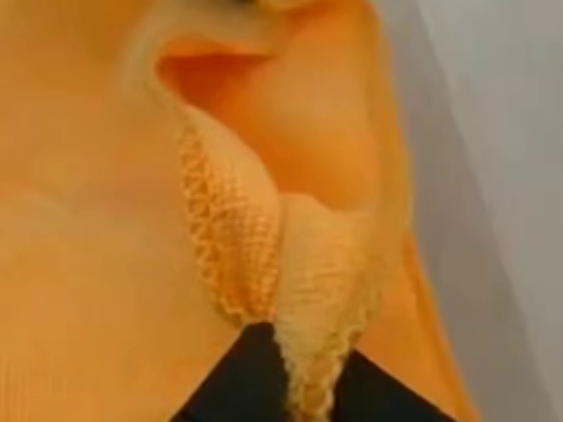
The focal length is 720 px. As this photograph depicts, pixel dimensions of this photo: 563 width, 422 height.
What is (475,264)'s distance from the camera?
0.188 meters

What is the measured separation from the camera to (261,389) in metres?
0.081

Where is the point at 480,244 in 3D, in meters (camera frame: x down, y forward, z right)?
(0.009, 0.192, 0.051)

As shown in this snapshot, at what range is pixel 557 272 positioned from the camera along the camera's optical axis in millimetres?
186

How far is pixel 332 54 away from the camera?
0.186 m

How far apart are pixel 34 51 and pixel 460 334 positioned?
0.140 m

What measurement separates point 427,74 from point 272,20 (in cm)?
6.1

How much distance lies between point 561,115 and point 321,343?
14.7cm

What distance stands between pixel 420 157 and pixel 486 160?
1.8 cm

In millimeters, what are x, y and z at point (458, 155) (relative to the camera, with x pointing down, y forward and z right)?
(-15, 208, 49)

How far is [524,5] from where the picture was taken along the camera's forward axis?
0.243 m

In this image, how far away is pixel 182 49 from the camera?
0.613 ft

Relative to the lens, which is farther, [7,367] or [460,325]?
[460,325]

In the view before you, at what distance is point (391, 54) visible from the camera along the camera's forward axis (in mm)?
232

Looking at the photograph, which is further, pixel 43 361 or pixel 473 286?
pixel 473 286

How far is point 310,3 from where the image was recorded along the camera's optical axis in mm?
190

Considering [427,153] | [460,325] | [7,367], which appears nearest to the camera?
[7,367]

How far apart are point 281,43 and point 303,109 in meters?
0.021

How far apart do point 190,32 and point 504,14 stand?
0.110 metres

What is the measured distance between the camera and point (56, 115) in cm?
19.4

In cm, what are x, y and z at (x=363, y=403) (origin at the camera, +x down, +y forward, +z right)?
(2.1, 7.8, 0.9)

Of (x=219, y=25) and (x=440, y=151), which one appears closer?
(x=219, y=25)

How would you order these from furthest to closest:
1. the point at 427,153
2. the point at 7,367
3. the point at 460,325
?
1. the point at 427,153
2. the point at 460,325
3. the point at 7,367
